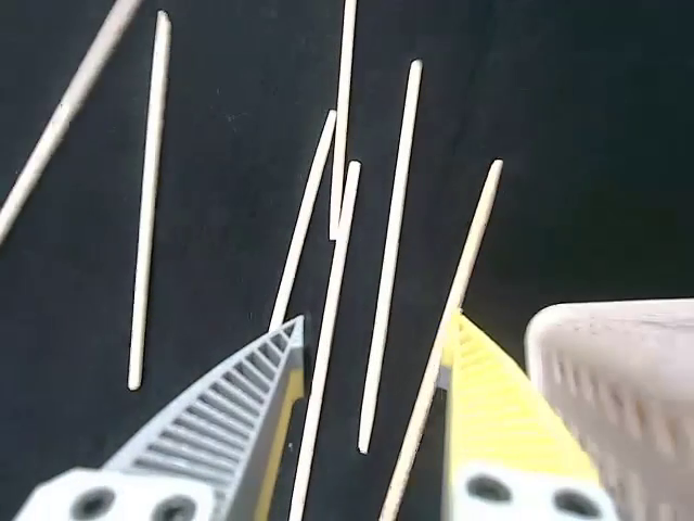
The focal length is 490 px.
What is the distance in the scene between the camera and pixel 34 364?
261mm

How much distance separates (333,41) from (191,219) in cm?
11.8

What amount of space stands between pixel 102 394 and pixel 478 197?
0.715 ft

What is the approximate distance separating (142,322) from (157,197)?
0.217 feet

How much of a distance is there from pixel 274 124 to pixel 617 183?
173 mm

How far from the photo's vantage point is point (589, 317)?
233 millimetres

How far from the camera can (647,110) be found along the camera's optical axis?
0.241 meters

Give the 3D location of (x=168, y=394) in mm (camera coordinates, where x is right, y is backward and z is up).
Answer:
(-86, -254, -72)

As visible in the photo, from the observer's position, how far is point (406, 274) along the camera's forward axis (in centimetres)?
24.6

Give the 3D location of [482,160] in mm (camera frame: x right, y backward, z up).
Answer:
(73, -246, 47)

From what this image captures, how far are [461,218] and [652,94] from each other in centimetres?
11.0

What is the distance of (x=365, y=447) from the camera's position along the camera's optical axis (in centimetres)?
24.4

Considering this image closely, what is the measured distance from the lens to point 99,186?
26.2 cm

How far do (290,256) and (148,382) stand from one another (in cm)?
9.8

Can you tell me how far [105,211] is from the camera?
10.28 inches

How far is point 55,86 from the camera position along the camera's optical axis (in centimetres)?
26.7

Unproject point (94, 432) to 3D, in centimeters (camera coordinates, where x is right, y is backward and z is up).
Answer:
(-12.5, -25.6, -9.2)

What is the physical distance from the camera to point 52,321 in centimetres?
26.1
